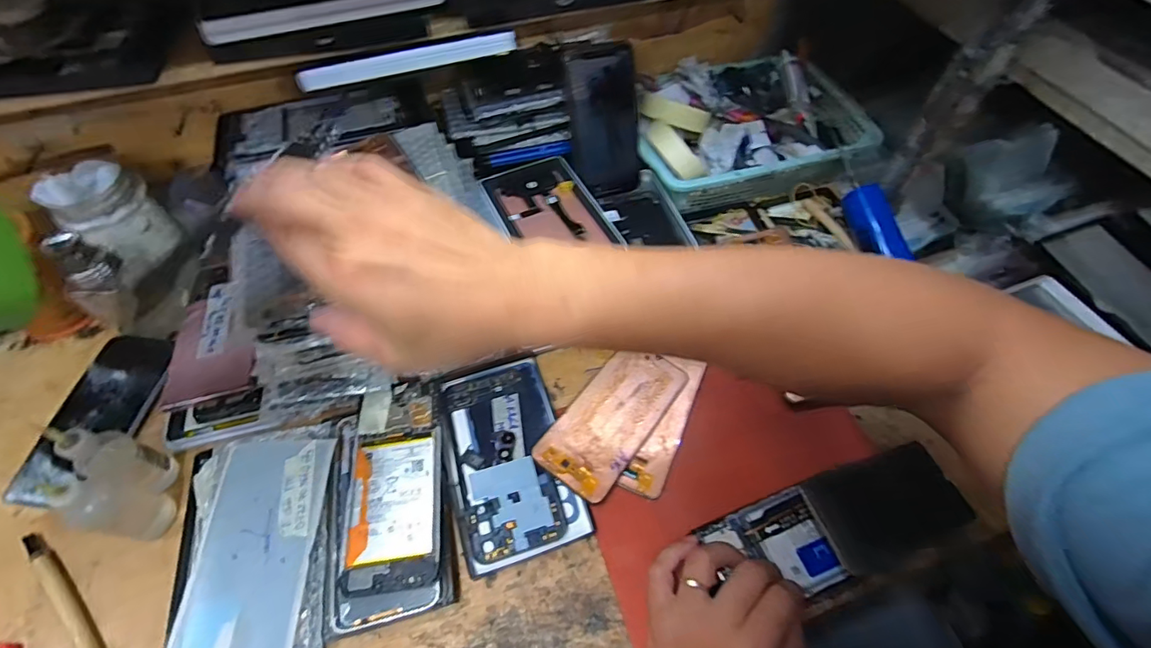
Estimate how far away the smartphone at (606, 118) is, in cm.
51.7
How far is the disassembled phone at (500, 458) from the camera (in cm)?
42.8
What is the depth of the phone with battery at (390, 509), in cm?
39.4
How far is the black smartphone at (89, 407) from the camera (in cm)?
44.0
